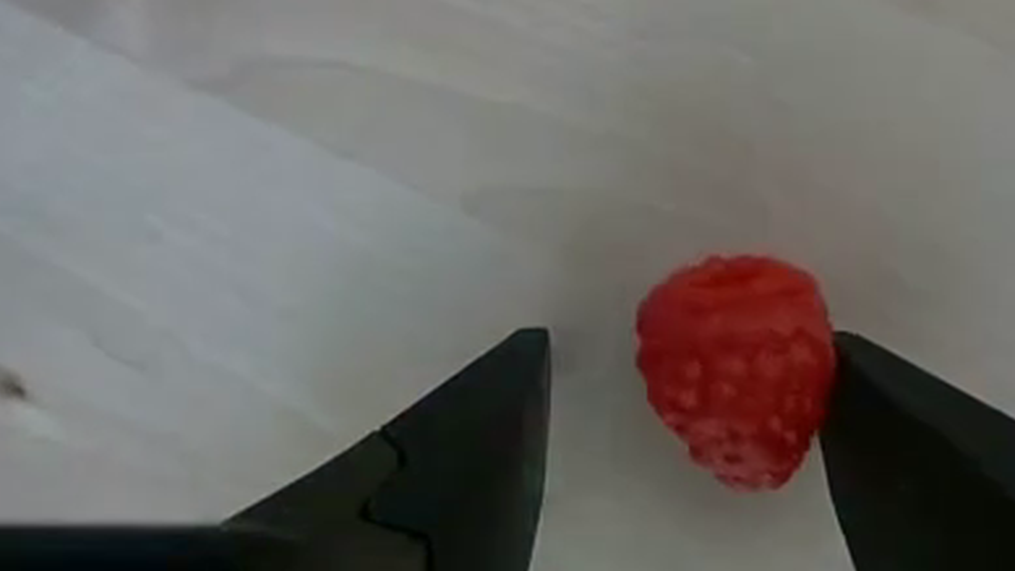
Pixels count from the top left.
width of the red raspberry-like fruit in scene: 0.022 m
